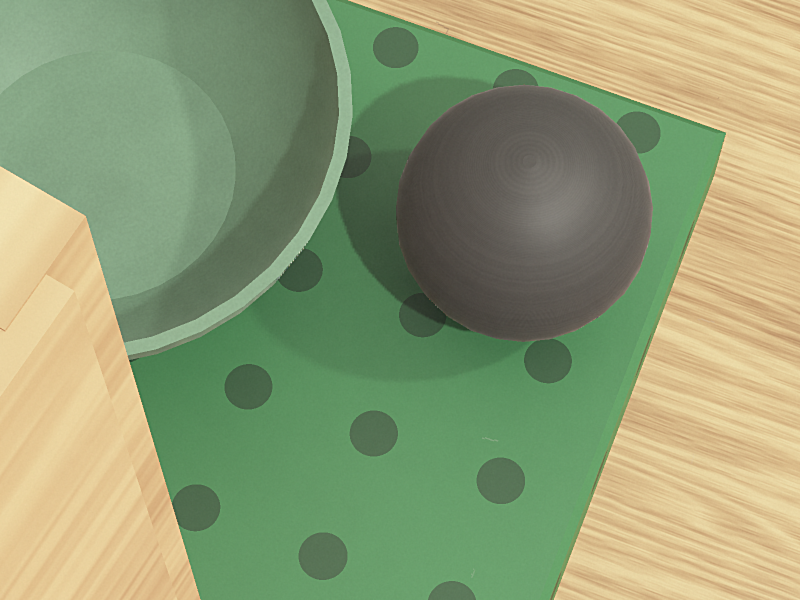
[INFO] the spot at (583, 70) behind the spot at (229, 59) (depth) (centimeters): 77.1
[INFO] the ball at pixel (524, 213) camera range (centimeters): 54.3
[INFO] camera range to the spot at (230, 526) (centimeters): 57.6
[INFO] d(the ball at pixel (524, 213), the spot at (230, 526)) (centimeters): 9.9
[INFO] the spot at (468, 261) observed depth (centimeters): 54.9
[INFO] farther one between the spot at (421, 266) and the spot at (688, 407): spot at (688, 407)
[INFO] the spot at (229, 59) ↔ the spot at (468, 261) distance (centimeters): 9.2
